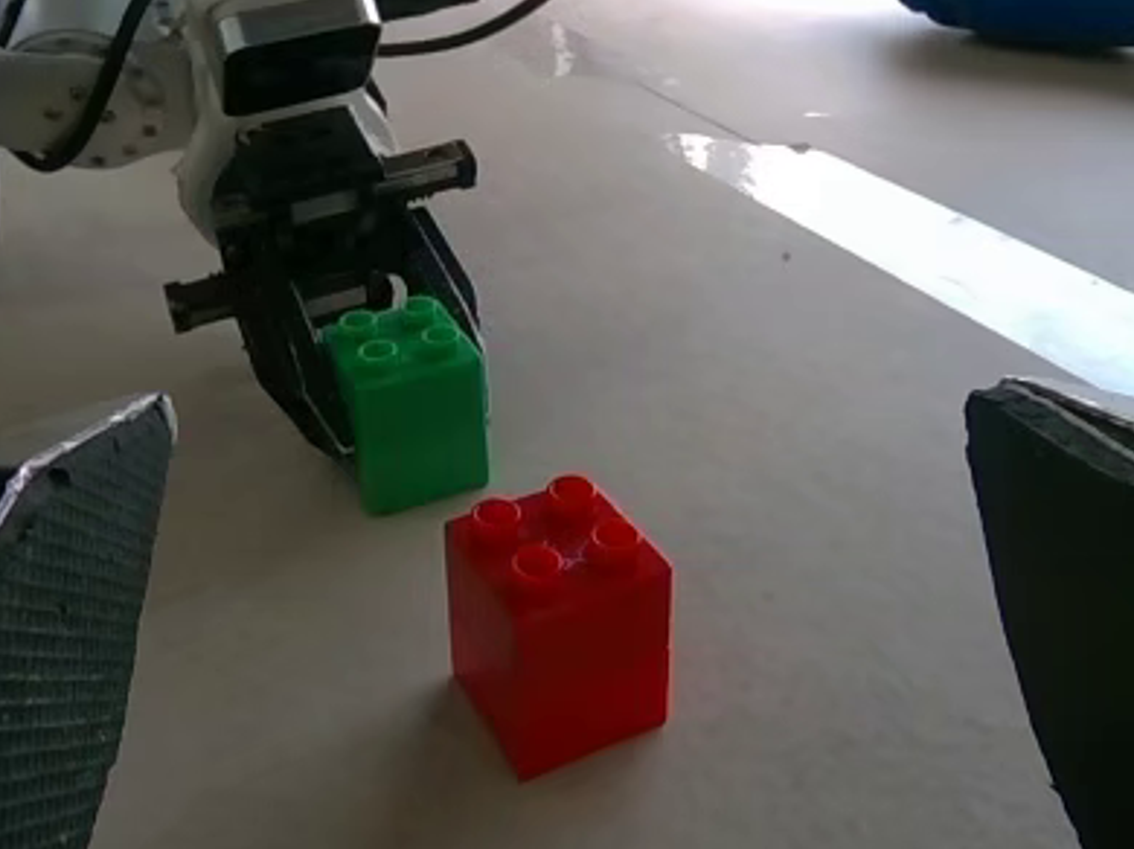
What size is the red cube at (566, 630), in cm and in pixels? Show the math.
Actual size ≈ 4.8 cm
Endpoints: (512, 498), (613, 745)
Size in the image = √((613 - 512)² + (745 - 498)²) = 267 px
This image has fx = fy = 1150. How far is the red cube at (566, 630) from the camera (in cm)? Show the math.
Distance = focal length × actual size / size in the image = 1150 × 4.8 / 267 = 20.7 cm
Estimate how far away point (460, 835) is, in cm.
19.3
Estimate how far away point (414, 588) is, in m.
0.250
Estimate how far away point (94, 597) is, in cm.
8.4
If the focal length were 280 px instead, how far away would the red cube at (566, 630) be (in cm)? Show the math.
Distance = focal length × actual size / size in the image = 280 × 4.8 / 267 = 5.0 cm
